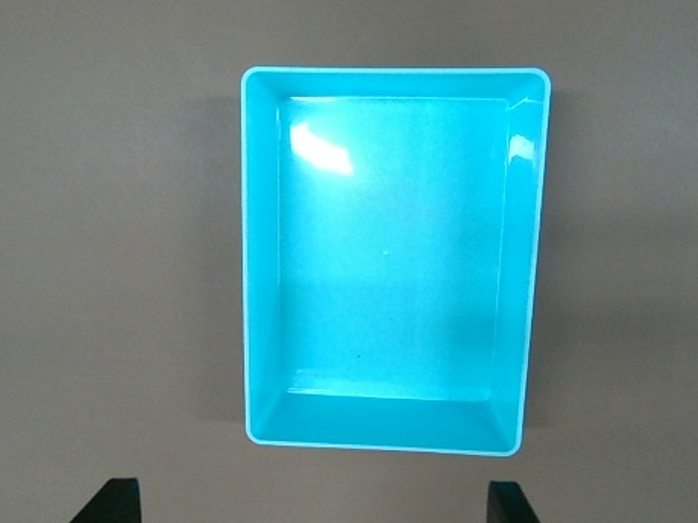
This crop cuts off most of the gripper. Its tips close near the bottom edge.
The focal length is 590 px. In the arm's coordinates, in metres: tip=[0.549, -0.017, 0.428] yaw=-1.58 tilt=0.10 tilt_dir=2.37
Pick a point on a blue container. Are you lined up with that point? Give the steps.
Blue container: at (392, 181)
Going straight down, the gripper lands at: (371, 285)
Offset right in the picture ≈ 0.022 m
Offset up in the picture ≈ 0.101 m
Picture right, in the arm's axes = (cos(yaw), sin(yaw)) = (cos(-1.58), sin(-1.58)) = (-0.009, -1.000)
Picture up, in the arm's axes = (-sin(yaw), cos(yaw)) = (1.000, -0.009)
Move = offset right × picture right + offset up × picture up = 0.022 × (-0.009, -1.000) + 0.101 × (1.000, -0.009) = (0.101, -0.023) m
New position = tip + move = (0.549, -0.017) + (0.101, -0.023) = (0.650, -0.040) m
Distance to move = √(0.101² + (-0.023)²) = 0.104 m
Lined up (within 0.02 m)? 0.104 ≥ 0.02, so no
